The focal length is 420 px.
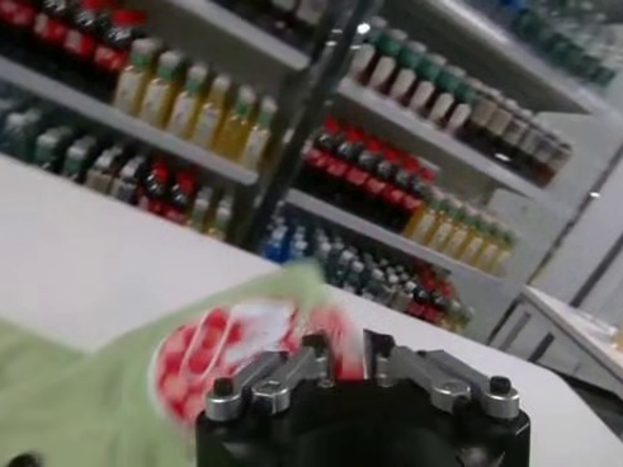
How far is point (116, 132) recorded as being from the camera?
53.76 inches

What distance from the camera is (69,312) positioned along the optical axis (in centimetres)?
32.3

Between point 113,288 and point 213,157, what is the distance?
2.913ft

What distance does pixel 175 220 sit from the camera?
1261 millimetres

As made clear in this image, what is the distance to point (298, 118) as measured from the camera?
1138mm

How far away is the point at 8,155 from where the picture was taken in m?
1.142

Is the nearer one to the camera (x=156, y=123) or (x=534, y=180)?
(x=156, y=123)

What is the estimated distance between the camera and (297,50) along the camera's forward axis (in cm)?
118.5

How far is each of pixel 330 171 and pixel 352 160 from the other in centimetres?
8.0

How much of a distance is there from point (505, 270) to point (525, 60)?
0.734m

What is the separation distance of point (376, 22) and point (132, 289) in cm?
109.7

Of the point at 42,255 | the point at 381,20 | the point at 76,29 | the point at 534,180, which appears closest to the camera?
the point at 42,255

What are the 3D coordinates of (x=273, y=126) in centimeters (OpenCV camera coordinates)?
(-11.2, -31.8, 125.5)

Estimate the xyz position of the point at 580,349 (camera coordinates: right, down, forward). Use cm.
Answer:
(75.2, 32.4, 113.5)

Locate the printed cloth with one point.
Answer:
(201, 355)

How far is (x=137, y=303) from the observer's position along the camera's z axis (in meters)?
0.368

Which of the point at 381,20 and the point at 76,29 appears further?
the point at 381,20

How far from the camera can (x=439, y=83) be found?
1301 millimetres
